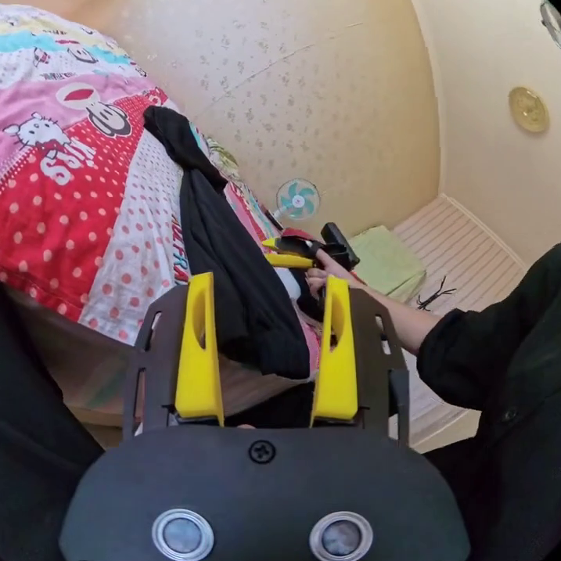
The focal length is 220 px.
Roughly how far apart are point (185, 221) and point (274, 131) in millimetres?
1655

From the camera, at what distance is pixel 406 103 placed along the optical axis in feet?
5.273

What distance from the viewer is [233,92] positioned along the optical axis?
4.136 feet

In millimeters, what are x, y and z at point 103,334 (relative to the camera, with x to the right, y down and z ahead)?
(-198, 61, 196)

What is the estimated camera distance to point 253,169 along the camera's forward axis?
178.6cm

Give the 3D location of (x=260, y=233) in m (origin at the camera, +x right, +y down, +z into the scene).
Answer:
(-0.089, -0.214, 0.992)

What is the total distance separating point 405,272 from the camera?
88.35 inches

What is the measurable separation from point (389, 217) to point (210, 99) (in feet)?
8.174

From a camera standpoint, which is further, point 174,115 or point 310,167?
point 310,167

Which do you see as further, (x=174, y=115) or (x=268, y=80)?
(x=268, y=80)

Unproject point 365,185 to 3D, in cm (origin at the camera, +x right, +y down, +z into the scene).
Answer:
(95.0, -106.2, 224.5)

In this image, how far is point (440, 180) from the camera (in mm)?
2492

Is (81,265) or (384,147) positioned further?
(384,147)

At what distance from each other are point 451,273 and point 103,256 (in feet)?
9.929

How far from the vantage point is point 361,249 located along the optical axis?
2586 mm

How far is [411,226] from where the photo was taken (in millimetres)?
2705

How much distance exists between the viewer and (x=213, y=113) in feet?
4.352

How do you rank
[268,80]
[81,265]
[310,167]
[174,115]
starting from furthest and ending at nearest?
[310,167] > [268,80] > [174,115] > [81,265]

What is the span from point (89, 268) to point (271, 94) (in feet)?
6.051

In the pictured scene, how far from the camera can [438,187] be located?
101.42 inches

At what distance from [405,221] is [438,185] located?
0.787 meters

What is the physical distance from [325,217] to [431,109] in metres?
1.845

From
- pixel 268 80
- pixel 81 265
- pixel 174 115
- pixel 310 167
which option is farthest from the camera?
pixel 310 167
